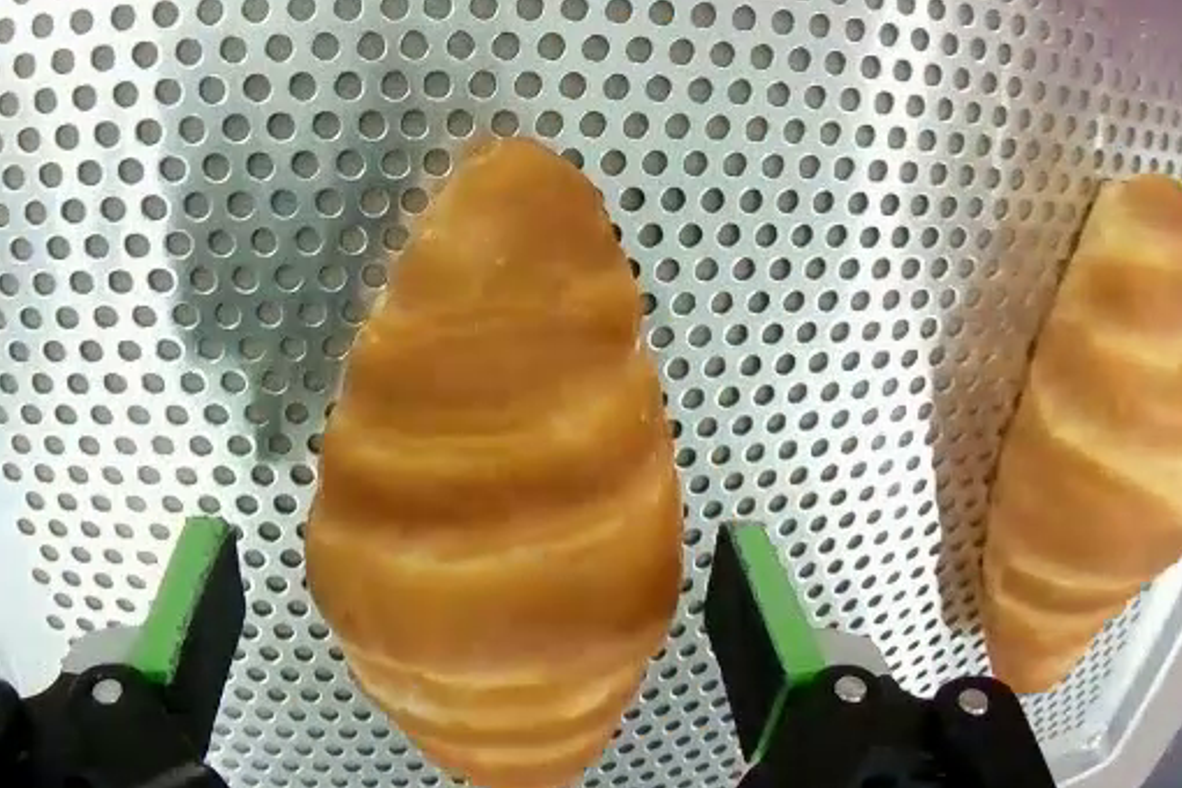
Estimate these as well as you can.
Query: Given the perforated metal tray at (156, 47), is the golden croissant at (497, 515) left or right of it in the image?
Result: right
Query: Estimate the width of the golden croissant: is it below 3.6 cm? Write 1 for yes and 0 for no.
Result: 0
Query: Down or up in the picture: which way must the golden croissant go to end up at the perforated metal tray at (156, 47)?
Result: up
